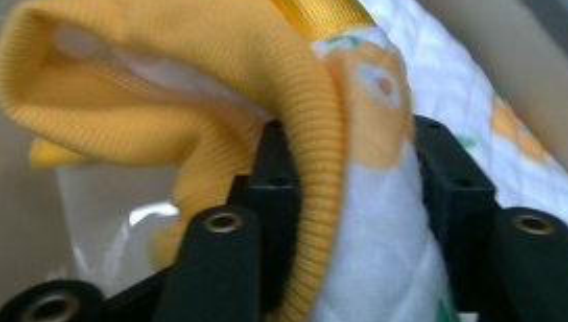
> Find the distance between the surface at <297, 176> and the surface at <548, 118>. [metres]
0.10 metres or so.
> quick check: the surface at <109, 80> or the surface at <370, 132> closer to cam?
The surface at <370, 132> is closer to the camera.
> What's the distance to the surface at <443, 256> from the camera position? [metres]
0.08 metres from the camera.
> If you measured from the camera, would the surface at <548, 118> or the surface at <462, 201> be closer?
the surface at <462, 201>
